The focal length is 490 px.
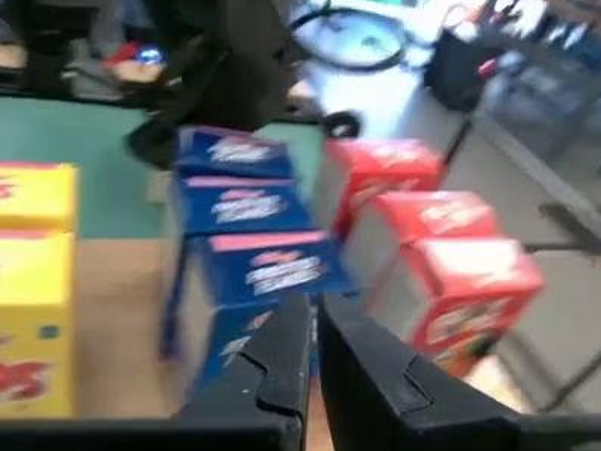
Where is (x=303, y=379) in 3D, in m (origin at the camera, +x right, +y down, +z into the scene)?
(0.000, 0.021, 0.068)

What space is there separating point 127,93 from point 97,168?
0.518 feet

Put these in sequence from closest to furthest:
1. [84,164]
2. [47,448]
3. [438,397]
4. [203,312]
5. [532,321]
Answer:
[47,448]
[438,397]
[203,312]
[84,164]
[532,321]

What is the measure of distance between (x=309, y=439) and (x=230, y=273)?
145 millimetres

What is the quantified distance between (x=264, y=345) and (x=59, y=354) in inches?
5.59

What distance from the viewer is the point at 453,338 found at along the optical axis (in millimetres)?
277

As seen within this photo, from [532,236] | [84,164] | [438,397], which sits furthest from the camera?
[532,236]

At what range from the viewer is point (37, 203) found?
203mm

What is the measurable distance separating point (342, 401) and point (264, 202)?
17.5 centimetres

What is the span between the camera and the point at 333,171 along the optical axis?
0.332 meters

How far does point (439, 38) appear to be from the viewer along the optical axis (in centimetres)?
334.8

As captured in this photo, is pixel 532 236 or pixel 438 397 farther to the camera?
pixel 532 236

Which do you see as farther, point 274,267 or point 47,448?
point 274,267

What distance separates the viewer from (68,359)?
0.190 m

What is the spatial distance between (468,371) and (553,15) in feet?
11.852

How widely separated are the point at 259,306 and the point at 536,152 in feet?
10.625

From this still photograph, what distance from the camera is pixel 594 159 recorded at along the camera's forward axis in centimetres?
332.1

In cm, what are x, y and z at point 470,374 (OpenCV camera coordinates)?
(11.1, 9.8, 32.8)

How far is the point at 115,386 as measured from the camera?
0.922 ft

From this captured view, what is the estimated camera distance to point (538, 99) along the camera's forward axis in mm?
3420

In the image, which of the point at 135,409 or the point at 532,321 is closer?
the point at 135,409

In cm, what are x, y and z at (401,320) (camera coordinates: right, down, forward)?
(5.2, 4.9, 25.8)

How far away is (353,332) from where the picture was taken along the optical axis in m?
0.084
